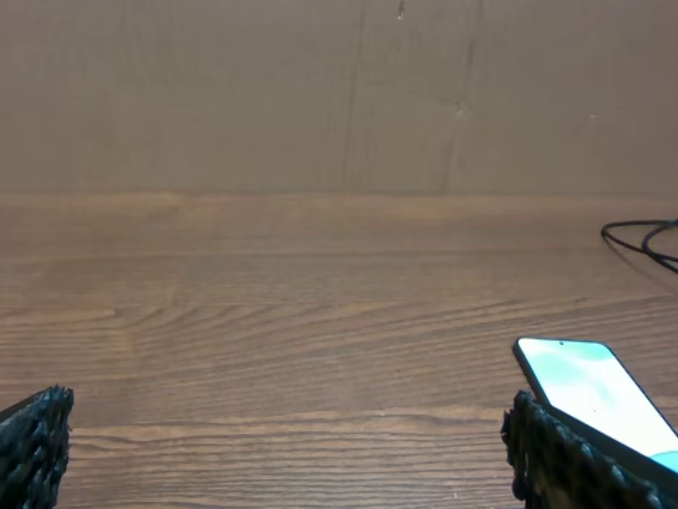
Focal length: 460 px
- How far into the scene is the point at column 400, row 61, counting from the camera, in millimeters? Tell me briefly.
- The depth is 565 millimeters.
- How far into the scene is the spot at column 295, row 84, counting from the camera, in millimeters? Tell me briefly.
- Roughly 551 millimeters.
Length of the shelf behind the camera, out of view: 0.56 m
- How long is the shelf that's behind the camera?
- 0.56 m
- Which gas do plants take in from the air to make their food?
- Carbon dioxide
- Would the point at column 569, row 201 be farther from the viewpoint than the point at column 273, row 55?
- yes
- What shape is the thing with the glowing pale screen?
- A rectangle with rounded corners
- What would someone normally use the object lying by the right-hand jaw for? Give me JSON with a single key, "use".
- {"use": "making calls, sending messages and running apps"}
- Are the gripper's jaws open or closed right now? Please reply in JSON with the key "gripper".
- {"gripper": "open"}
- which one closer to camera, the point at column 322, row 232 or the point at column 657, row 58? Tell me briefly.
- The point at column 322, row 232 is nearer the lens.
